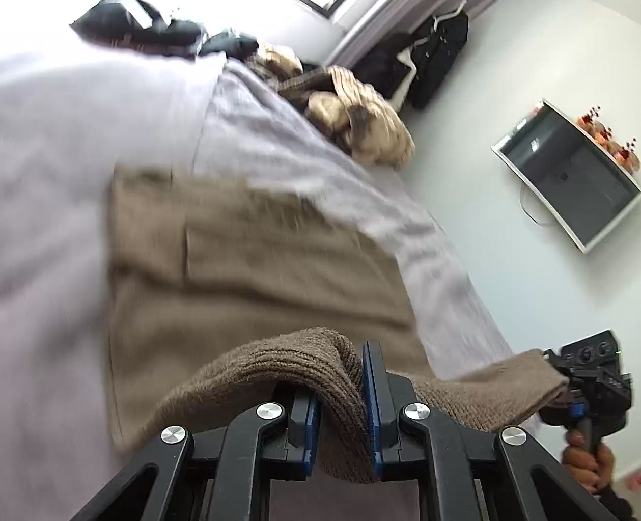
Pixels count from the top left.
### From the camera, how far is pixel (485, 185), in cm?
147.9

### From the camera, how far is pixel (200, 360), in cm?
23.8

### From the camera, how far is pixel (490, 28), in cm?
145.3

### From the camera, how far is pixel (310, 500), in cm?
18.4

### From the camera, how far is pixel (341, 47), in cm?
164.1

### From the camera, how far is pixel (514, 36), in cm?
131.0

